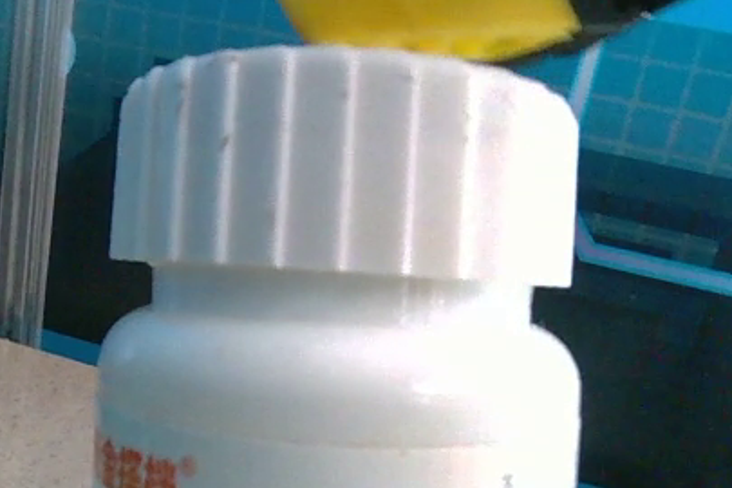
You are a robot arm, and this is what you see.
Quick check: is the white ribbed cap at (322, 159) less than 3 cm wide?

Yep.

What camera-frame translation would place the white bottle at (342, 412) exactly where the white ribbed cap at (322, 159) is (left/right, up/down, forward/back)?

0.1 cm left, then 1.6 cm up, then 0.2 cm forward.

